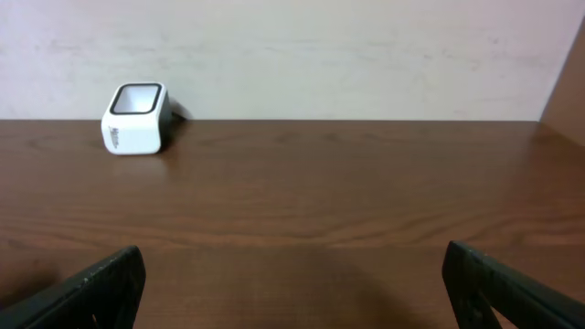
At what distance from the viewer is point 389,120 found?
60.2 centimetres

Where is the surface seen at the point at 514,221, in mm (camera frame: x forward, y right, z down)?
(347, 265, 69)

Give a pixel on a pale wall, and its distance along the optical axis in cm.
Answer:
(292, 55), 54.0 cm

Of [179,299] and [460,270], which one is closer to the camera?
[460,270]

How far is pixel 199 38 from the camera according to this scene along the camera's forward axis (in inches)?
20.77

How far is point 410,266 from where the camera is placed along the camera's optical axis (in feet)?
0.959

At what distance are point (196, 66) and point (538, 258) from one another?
1.871 feet

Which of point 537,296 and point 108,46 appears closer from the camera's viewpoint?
point 537,296

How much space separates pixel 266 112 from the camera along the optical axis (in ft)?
1.956

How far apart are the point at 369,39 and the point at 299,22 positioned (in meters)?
0.129

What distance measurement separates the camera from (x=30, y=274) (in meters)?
0.284

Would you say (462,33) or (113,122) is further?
(462,33)

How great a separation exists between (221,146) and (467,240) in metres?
0.377

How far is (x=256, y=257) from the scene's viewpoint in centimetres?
30.3

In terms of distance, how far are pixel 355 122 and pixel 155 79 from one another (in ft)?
1.296

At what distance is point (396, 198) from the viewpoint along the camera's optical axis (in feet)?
1.260

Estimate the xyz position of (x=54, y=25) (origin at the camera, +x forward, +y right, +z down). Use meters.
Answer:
(0.517, -0.414, -0.243)

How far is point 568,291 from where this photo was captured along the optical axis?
0.269 metres

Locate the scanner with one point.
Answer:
[137, 119]
